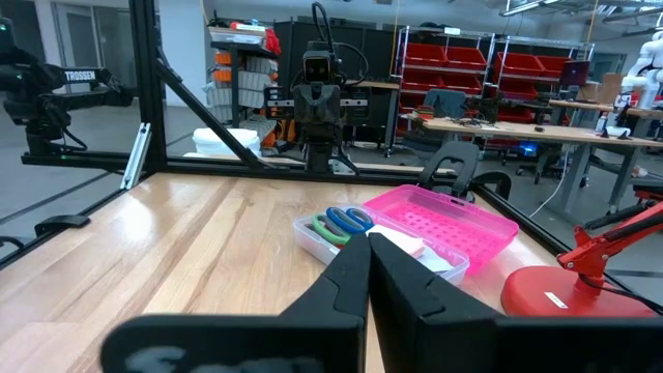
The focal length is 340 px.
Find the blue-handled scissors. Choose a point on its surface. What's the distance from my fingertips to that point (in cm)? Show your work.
Where the fingertips would meet: at (365, 245), depth ≈ 10.9 cm
Blue-handled scissors: at (353, 221), depth ≈ 46.9 cm
Ahead = object depth - fingertip depth = 46.9 - 10.9 = 36.0 cm
Right of the fingertips ≈ 1.8 cm
Down from the fingertips ≈ 2.7 cm
Straight-line distance = √(ahead² + right² + down²) = √(36.0² + 1.8² + 2.7²) = 36.1 cm
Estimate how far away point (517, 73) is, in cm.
418.0
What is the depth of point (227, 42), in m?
2.492
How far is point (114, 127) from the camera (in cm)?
379.0
